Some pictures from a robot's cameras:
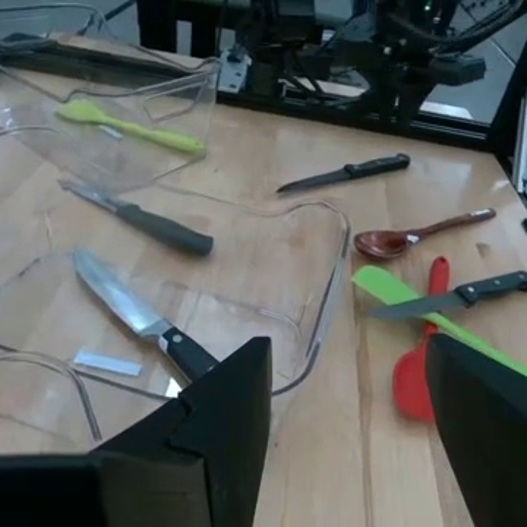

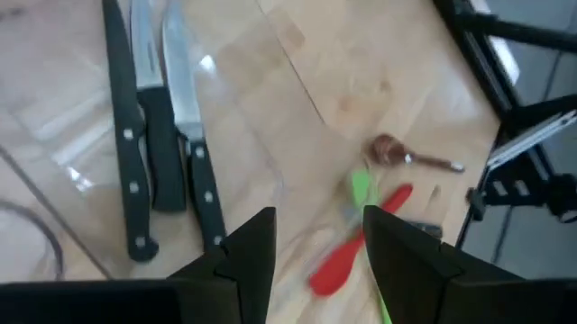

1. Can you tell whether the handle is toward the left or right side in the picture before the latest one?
left
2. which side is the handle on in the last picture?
left
